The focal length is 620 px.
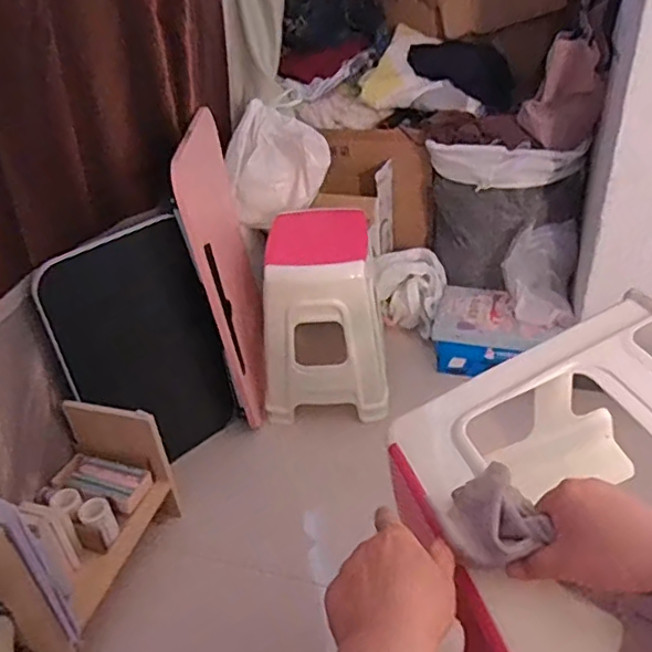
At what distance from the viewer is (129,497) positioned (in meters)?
1.011

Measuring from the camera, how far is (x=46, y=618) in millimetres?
815

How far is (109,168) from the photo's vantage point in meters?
1.094

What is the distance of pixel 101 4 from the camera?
1.021m

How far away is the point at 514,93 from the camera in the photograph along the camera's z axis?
1.480m

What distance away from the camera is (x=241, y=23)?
1396 mm

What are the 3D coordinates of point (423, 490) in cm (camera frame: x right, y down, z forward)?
(8.7, 14.7, 55.3)

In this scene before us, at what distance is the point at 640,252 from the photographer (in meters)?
1.155

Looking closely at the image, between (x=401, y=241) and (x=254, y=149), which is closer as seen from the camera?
(x=254, y=149)

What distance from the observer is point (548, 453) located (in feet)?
2.463

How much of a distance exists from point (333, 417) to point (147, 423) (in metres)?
0.404

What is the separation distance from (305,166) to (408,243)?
1.122ft

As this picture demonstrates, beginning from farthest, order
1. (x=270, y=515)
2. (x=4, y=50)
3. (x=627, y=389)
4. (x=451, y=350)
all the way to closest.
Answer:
(x=451, y=350)
(x=270, y=515)
(x=4, y=50)
(x=627, y=389)

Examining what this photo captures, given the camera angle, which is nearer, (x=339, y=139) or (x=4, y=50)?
(x=4, y=50)

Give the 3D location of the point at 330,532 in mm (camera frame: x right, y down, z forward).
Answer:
(9, 390, 1172)

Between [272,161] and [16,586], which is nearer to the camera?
[16,586]

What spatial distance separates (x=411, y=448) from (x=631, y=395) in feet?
0.674

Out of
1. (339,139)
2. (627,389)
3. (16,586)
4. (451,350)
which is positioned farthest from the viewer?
(339,139)

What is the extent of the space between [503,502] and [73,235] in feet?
2.781

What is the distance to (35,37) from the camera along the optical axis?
914 mm

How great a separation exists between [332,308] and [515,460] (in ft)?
1.613

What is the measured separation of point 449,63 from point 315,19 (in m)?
0.362

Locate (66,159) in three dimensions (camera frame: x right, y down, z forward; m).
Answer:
(-0.422, -0.271, 1.007)
